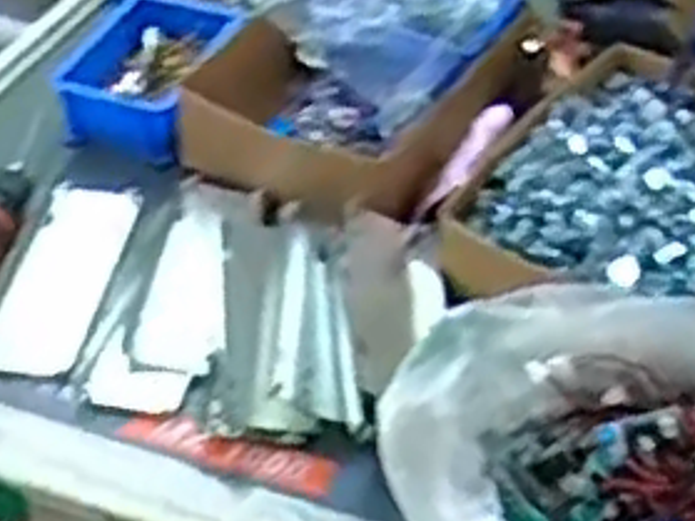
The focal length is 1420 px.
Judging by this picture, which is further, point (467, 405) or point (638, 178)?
point (638, 178)

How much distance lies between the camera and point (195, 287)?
931mm

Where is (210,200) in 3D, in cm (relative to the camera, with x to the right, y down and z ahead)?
(-9.8, -4.3, 102.7)

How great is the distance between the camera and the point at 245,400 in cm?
87.0

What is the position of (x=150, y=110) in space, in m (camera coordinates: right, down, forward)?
(-0.142, -0.109, 1.045)

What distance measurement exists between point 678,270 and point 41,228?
443 millimetres

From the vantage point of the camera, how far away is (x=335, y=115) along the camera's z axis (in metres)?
1.09

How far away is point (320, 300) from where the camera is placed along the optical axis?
931 millimetres

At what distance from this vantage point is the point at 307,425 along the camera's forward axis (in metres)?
0.86

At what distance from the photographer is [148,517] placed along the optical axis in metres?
0.81

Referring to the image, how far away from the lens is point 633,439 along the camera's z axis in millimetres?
801

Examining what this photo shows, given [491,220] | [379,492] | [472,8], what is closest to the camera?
[379,492]

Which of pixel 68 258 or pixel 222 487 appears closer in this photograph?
pixel 222 487

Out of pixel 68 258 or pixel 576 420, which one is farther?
pixel 68 258

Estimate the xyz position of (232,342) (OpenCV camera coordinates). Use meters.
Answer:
(-0.071, 0.052, 0.899)

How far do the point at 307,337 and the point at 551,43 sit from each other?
1.355ft

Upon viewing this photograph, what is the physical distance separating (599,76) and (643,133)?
8.0 centimetres

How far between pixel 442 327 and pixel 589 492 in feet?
0.41

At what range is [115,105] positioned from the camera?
1.05 meters

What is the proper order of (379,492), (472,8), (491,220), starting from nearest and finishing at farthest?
(379,492), (491,220), (472,8)

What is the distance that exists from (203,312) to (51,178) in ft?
0.61

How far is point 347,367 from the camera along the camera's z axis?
2.836 ft

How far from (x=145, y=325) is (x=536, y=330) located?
0.855 ft
